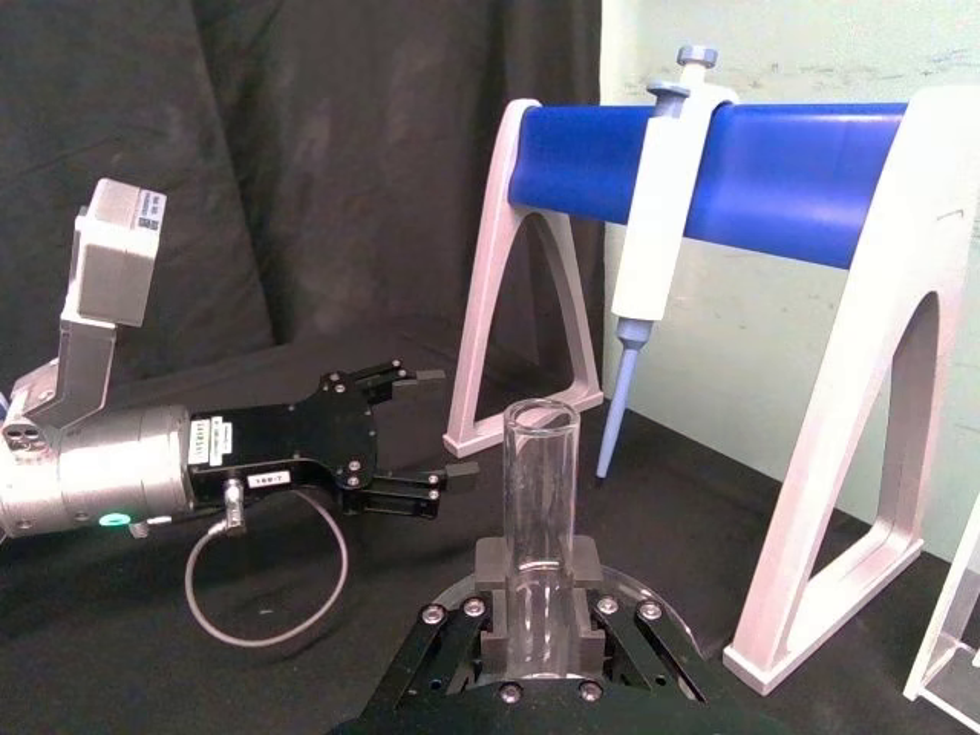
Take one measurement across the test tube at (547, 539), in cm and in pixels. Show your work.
Physical size ≈ 1.5 cm
Opposite edges: (506, 539), (571, 539)
Size in the image = 571 − 506 = 65 px
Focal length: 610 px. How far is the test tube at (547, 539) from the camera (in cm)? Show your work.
Depth = focal length × physical size / size in the image = 610 × 1.5 / 65 = 14.1 cm
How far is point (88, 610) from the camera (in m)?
0.373
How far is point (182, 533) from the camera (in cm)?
43.0
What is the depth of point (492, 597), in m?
0.140
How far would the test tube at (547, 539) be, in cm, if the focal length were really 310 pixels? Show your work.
Depth = focal length × physical size / size in the image = 310 × 1.5 / 65 = 7.2 cm
